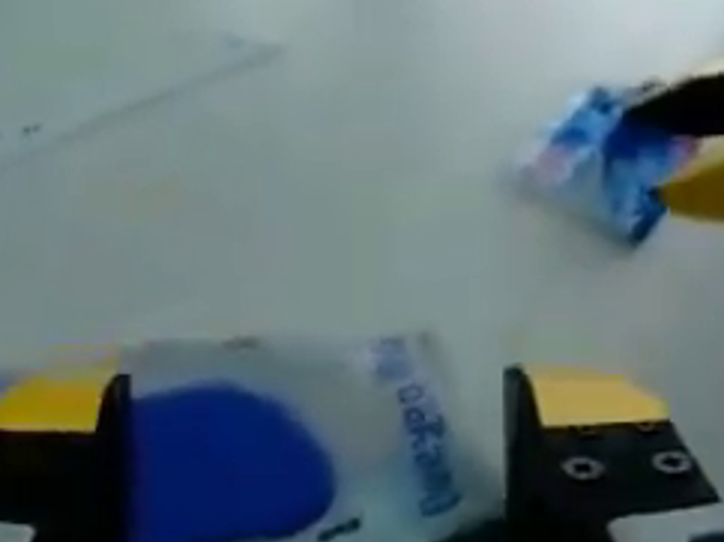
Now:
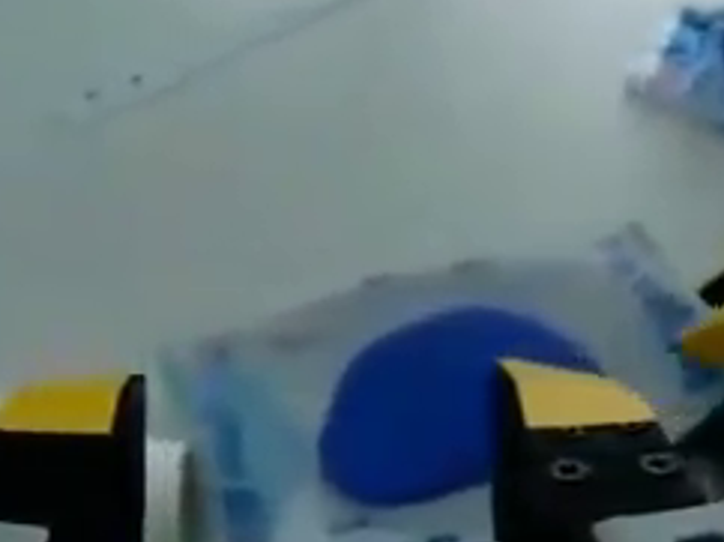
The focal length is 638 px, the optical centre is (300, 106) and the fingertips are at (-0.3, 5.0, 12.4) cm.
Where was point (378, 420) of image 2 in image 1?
[147, 472]
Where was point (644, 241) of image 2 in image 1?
[431, 346]
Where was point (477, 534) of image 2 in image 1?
out of view
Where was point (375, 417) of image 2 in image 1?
[144, 469]
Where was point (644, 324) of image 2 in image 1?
[401, 432]
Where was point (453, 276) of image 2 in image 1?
[225, 352]
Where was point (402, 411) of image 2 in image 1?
[167, 467]
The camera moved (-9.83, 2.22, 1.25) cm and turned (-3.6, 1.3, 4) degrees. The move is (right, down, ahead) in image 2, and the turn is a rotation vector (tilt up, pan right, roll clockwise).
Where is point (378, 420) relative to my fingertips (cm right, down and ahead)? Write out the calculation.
Match in image 1: (147, 472)
Lens distortion: too large to triangulate
Depth: about 21.7 cm
Right of the camera: about 2.9 cm
Down from the camera: about 11.7 cm
Offset = (right, down, depth) - fingertips = (2.9, 11.7, 21.7) - (-0.3, 5.0, 12.4) = (3.2, 6.7, 9.3) cm
Between the fingers? no
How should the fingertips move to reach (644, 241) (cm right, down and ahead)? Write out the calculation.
Match in image 1: (431, 346)
Lens distortion: too large to triangulate
Depth: about 25.5 cm
Right of the camera: about 15.6 cm
Down from the camera: about 6.1 cm
Offset = (right, down, depth) - fingertips = (15.6, 6.1, 25.5) - (-0.3, 5.0, 12.4) = (15.9, 1.1, 13.1) cm
Between the fingers? no
